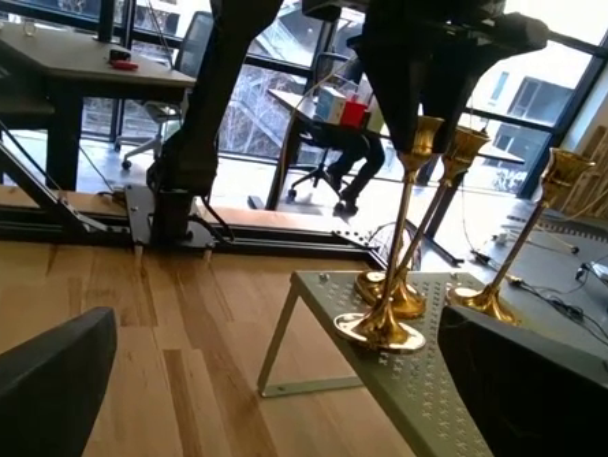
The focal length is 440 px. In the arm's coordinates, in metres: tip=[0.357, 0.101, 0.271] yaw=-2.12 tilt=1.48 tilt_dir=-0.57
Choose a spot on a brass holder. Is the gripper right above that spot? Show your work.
Brass holder: at (569, 164)
Spot straight below the gripper: below the picture
Error right in the picture ≈ 0.251 m
Error up in the picture ≈ 0.254 m
Picture right, in the arm's axes = (cos(yaw), sin(yaw)) = (cos(-2.12), sin(-2.12)) = (-0.522, -0.853)
Picture up, in the arm's axes = (-sin(yaw), cos(yaw)) = (0.853, -0.522)
Move = error right × picture right + error up × picture up = 0.251 × (-0.522, -0.853) + 0.254 × (0.853, -0.522) = (0.086, -0.347) m
New position = tip + move = (0.357, 0.101) + (0.086, -0.347) = (0.443, -0.246) m
Distance to move = √(0.086² + (-0.347)²) = 0.357 m
Lined up (within 0.02 m)? 0.357 ≥ 0.02, so no
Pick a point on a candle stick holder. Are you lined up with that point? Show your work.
Candle stick holder: at (407, 300)
Spot straight below the gripper: below the picture
Error right in the picture ≈ 0.163 m
Error up in the picture ≈ 0.250 m
Picture right, in the arm's axes = (cos(yaw), sin(yaw)) = (cos(-2.12), sin(-2.12)) = (-0.522, -0.853)
Picture up, in the arm's axes = (-sin(yaw), cos(yaw)) = (0.853, -0.522)
Move = error right × picture right + error up × picture up = 0.163 × (-0.522, -0.853) + 0.250 × (0.853, -0.522) = (0.128, -0.270) m
New position = tip + move = (0.357, 0.101) + (0.128, -0.270) = (0.485, -0.169) m
Distance to move = √(0.128² + (-0.270)²) = 0.299 m
Lined up (within 0.02 m)? 0.299 ≥ 0.02, so no
